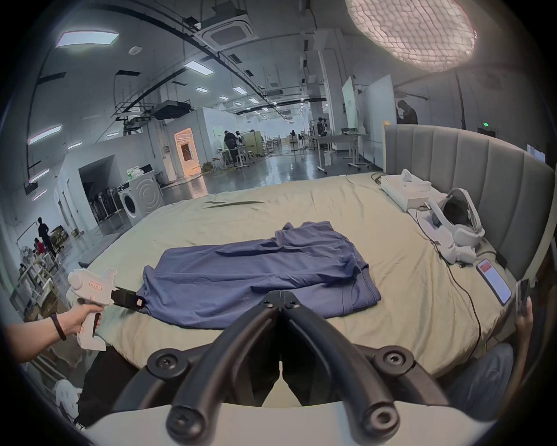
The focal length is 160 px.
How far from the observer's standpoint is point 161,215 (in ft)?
3.44

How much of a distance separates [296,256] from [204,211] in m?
0.69

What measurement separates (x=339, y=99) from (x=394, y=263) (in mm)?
6263

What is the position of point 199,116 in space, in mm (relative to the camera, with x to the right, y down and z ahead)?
(-3361, -4521, 5560)

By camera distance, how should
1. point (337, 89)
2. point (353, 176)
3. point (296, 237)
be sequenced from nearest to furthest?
point (296, 237)
point (353, 176)
point (337, 89)

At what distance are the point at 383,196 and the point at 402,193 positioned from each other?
140 millimetres

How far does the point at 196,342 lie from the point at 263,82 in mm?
8373

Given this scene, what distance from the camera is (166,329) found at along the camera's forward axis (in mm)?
271

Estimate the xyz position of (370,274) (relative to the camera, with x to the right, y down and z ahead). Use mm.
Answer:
(219, 120, 340)

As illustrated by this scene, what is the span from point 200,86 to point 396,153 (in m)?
7.92

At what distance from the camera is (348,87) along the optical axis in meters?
2.85

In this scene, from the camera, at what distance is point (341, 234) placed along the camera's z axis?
47.9 cm

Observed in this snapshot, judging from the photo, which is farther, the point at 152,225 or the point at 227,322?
the point at 152,225

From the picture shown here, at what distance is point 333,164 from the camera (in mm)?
3665

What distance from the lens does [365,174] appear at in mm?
1035

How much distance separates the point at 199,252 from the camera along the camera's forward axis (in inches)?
20.02

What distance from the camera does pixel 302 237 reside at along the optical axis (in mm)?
493

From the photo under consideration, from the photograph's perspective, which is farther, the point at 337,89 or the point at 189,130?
the point at 189,130

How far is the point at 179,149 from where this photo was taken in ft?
20.33

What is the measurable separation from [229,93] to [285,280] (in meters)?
8.13

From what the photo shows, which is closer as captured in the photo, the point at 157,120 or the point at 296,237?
the point at 296,237

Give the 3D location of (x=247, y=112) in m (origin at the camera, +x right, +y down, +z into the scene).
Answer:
(-1.365, -4.815, 6.052)

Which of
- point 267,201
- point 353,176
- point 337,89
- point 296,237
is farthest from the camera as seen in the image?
point 337,89
